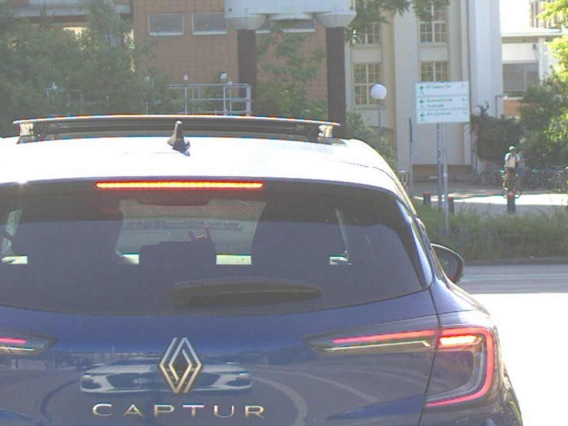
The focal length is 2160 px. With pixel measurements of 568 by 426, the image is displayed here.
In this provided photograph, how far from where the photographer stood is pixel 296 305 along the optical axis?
195 inches

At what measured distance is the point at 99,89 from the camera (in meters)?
42.2

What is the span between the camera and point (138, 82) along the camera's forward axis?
135ft

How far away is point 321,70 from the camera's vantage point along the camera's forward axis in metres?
66.7

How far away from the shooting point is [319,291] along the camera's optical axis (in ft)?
16.2

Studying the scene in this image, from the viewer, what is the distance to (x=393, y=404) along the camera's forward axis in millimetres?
4932

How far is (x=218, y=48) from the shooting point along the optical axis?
79.4 metres

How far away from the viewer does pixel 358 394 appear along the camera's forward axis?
16.1ft

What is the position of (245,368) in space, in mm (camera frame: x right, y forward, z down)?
(-89, 4885, 350)

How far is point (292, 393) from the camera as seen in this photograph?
4.89 metres

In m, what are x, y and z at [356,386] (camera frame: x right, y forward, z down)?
(0.16, 4.90, 0.39)

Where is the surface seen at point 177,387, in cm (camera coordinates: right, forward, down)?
(-24, 482, 39)

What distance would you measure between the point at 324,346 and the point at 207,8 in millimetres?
74899
